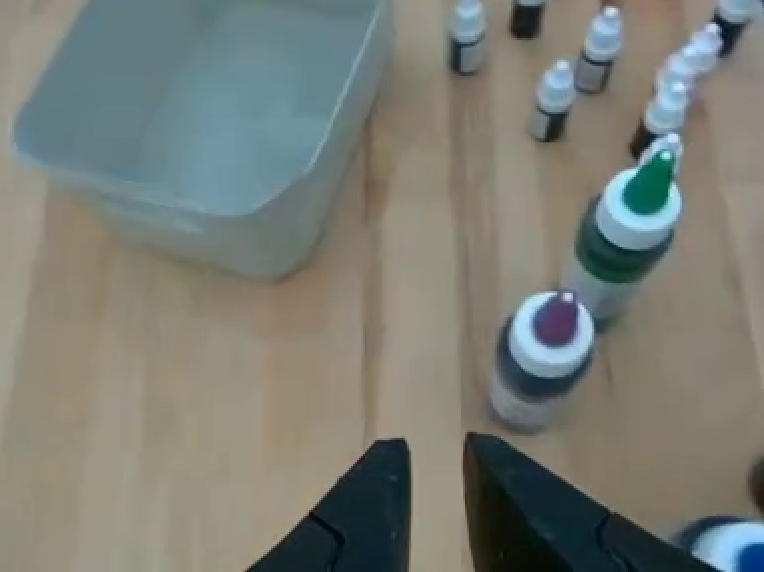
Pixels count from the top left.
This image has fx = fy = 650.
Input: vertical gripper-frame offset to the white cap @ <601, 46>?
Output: up by 8.6 centimetres
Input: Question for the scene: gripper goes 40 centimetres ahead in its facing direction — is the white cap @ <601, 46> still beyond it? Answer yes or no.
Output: no
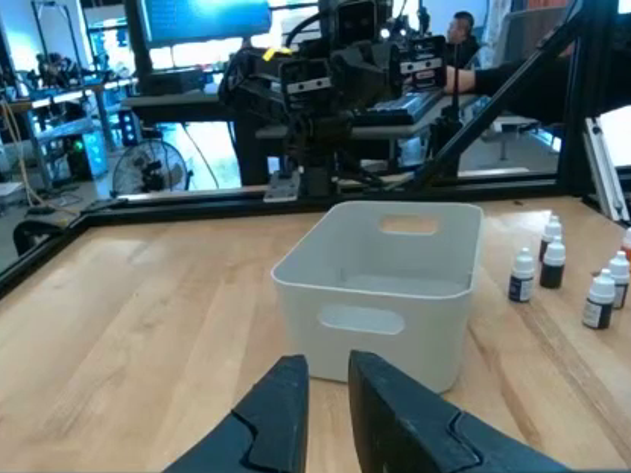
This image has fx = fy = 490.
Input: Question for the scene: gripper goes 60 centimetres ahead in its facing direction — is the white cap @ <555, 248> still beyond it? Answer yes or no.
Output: no
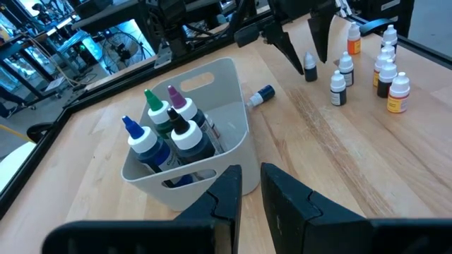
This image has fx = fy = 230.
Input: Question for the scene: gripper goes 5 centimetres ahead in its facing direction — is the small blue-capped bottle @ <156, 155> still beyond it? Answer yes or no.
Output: yes
